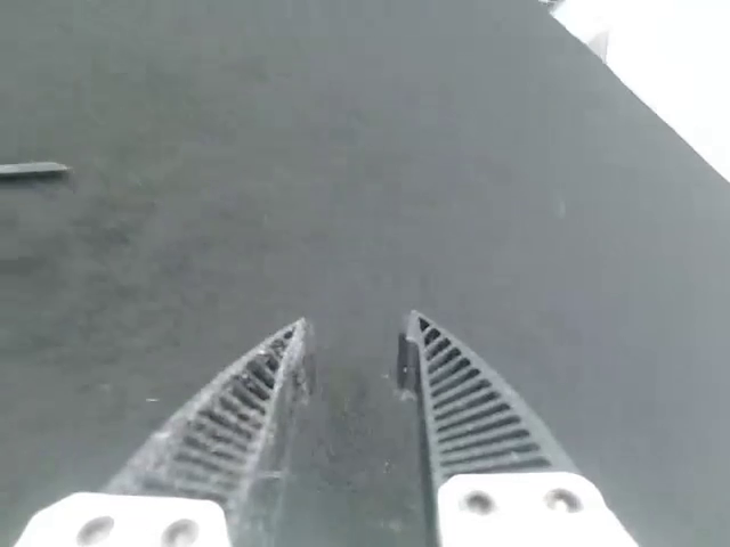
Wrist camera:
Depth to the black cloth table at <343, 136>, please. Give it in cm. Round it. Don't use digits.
Twenty-five centimetres

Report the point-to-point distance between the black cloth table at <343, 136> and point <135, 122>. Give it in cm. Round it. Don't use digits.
Nine centimetres

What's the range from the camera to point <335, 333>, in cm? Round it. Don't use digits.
Twenty-two centimetres

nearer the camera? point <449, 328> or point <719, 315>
Point <449, 328>

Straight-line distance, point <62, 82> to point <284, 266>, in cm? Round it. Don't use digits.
Eleven centimetres

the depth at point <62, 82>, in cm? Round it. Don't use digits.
Twenty centimetres

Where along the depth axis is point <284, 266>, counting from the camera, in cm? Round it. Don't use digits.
Twenty-two centimetres

